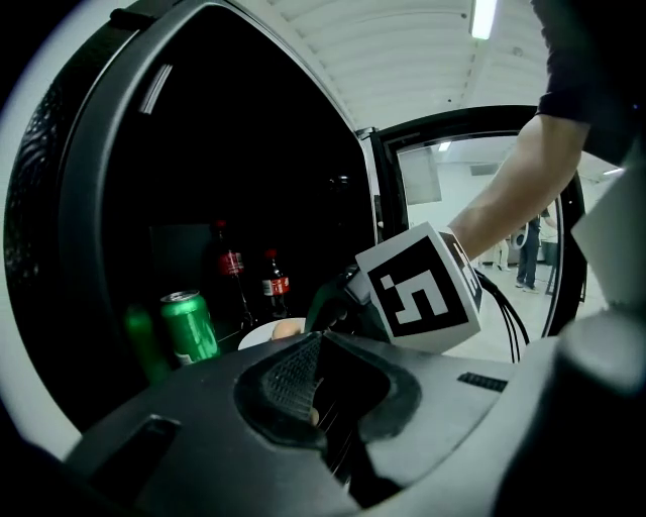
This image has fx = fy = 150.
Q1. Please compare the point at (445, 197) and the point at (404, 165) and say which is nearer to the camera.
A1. the point at (404, 165)

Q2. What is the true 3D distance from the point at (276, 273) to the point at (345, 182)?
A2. 0.236 m

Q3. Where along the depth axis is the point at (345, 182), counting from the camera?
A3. 0.288 m

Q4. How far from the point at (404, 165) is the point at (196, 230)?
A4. 0.459 m

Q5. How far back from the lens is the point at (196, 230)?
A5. 0.275 m

